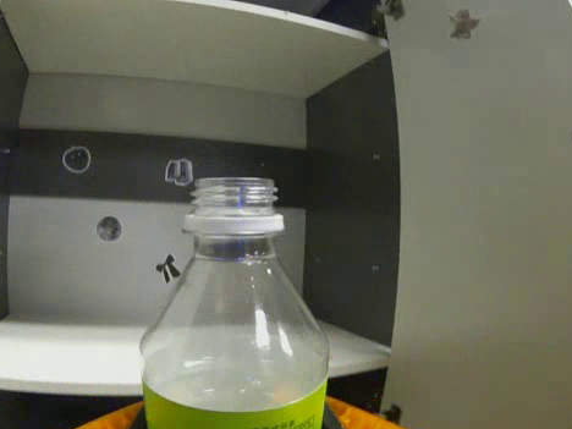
Input: Determine whether the point at <372, 80> is located at a distance greater than 90 centimeters from the camera.
Output: no
Input: How much distance separates the camera from the point at <287, 174>, in cm? Round it. Number only.
Output: 67
Input: At what distance from the camera does the bottle seen at <235, 386> appear, in cm? Round it. Number only.
Output: 9
Input: distance from camera to the cabinet seen at <174, 38>, in cm? Round it. Number only.
Output: 46
Input: Distance from camera to the point at <11, 378>: does it exceed 42 centimeters?
Output: no
Input: The point at <337, 131> vs the point at <507, 379>: is the first one farther from the camera?
Output: yes
Input: Could you estimate how far the point at <311, 54> is from the camera, in cm? Round it. Number only.
Output: 52
Input: please estimate depth for the point at <407, 270>
In cm, please. Round it. Number only.
Output: 43
